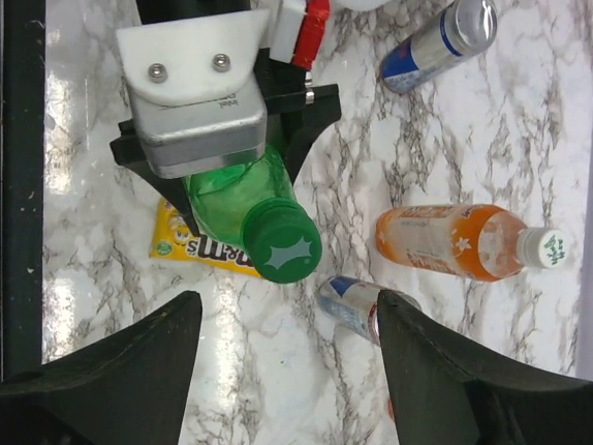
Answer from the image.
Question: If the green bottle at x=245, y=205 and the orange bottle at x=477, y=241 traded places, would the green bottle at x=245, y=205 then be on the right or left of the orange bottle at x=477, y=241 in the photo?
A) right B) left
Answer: A

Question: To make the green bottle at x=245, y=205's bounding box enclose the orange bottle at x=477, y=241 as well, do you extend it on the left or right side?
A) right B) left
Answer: A

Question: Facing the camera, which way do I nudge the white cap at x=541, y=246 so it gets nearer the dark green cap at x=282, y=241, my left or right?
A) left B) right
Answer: B

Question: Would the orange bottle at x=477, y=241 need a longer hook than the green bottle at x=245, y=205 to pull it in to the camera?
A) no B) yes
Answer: B

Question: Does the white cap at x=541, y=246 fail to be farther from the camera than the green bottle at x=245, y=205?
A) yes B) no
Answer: B

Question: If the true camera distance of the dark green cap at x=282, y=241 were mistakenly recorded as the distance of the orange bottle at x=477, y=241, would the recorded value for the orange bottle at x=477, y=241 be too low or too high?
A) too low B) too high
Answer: A

